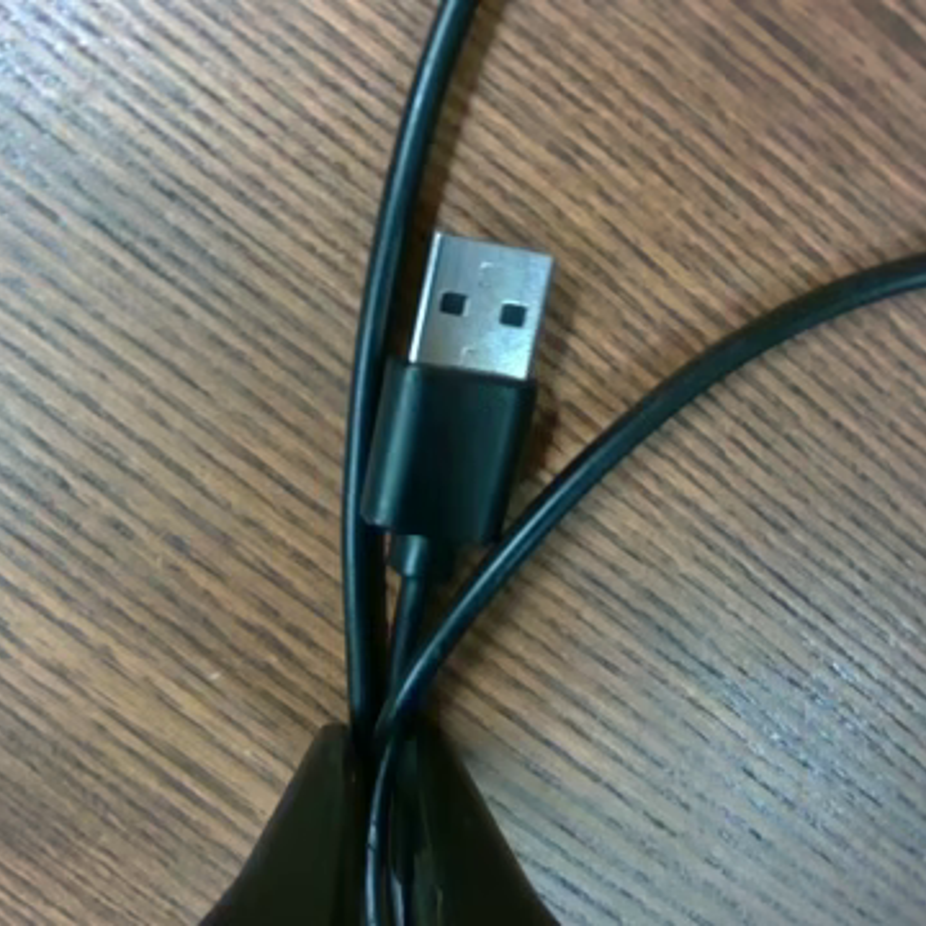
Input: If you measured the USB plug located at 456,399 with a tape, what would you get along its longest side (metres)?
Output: about 0.031 metres
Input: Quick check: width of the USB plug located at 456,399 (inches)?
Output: about 0.6 inches
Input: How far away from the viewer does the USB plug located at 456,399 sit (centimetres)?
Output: about 8.5 centimetres
